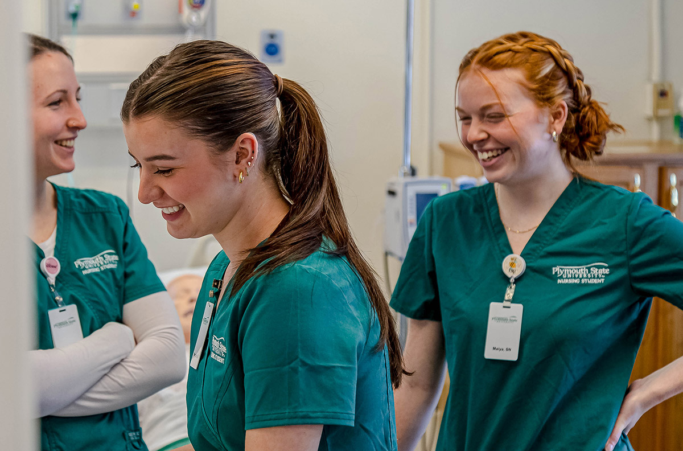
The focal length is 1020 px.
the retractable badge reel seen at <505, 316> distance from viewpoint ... 1.41 m
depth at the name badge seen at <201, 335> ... 1.23 m
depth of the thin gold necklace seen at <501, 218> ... 1.50 m
